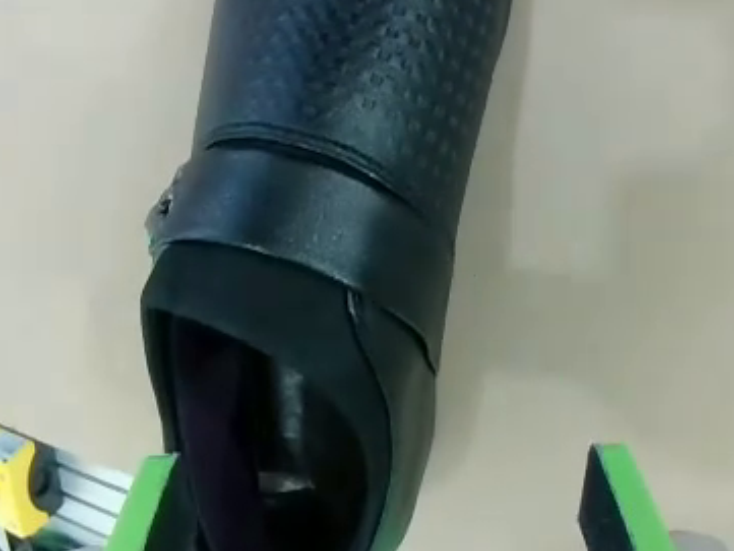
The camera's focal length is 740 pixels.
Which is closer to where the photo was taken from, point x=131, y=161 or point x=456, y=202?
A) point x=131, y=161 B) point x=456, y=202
B) point x=456, y=202
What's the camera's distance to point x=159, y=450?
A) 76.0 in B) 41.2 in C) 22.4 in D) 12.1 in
D) 12.1 in
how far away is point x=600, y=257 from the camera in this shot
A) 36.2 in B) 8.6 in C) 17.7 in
B) 8.6 in
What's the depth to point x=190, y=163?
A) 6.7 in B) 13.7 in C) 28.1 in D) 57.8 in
A) 6.7 in
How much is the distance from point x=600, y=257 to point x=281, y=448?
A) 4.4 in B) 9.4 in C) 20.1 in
A) 4.4 in
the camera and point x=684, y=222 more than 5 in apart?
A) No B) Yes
B) Yes
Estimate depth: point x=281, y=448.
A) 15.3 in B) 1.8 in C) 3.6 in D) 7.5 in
D) 7.5 in
